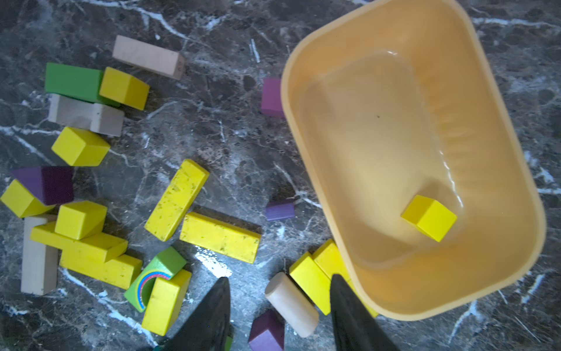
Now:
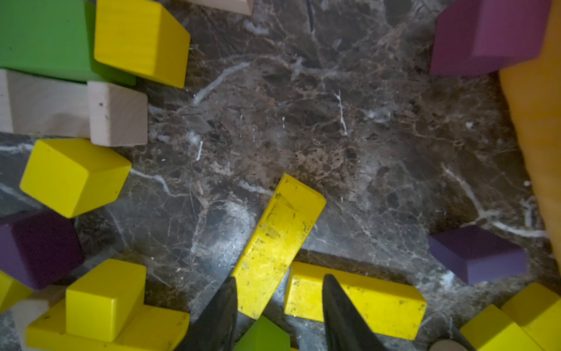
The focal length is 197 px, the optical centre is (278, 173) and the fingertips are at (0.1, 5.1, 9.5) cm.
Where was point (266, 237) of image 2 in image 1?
[172, 190]
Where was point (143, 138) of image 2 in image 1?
[118, 133]
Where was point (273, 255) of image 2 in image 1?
[175, 201]
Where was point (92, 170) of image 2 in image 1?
[88, 143]
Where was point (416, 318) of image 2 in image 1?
[253, 249]
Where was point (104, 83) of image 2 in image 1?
[102, 104]
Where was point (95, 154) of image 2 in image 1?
[91, 136]
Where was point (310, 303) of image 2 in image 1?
[193, 233]
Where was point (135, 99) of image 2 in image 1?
[117, 113]
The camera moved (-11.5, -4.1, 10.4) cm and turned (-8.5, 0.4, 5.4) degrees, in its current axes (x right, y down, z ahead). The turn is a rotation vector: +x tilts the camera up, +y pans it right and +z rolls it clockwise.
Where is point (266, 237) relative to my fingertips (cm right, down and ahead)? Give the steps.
Same point in image 1: (172, 190)
Lens distortion: small
Without the rotation = (172, 190) rotated by (8.5, -0.4, -5.4) degrees = (172, 171)
Disparity in x = 172 − 266 = -94 px
Pixels from centre = 172 − 278 = -106 px
Depth = (focal length × move right − pixels from centre × move ahead) ÷ disparity = (197 × (-11.5) − (-106) × 10.4) ÷ (-94) = (-2265.5 − (-1102.4)) ÷ (-94) = -1163.1 ÷ (-94) = 12.4 cm
Right of the camera ≈ -0.8 cm
Down from the camera ≈ 3.7 cm
Offset = (right, down, depth) − fingertips = (-0.8, 3.7, 12.4) − (0.1, 5.1, 9.5) = (-0.9, -1.4, 2.9) cm
Between the fingers? no
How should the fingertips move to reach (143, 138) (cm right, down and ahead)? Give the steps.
Same point in image 1: (118, 133)
Lens distortion: small
Without the rotation = (118, 133) rotated by (8.5, -0.4, -5.4) degrees = (105, 117)
Disparity in x = 105 − 143 = -38 px
Pixels from centre = 105 − 278 = -173 px
Depth = (focal length × move right − pixels from centre × move ahead) ÷ disparity = (197 × (-11.5) − (-173) × 10.4) ÷ (-38) = (-2265.5 − (-1799.2)) ÷ (-38) = -466.3 ÷ (-38) = 12.3 cm
Right of the camera = (x − centre x) × depth ÷ focal length = (143 − 278) × 12.3 ÷ 197 = -8.4 cm
Down from the camera = (y − centre y) × depth ÷ focal length = (138 − 173) × 12.3 ÷ 197 = -2.2 cm
Offset = (right, down, depth) − fingertips = (-8.4, -2.2, 12.3) − (0.1, 5.1, 9.5) = (-8.5, -7.3, 2.8) cm
Between the fingers? no
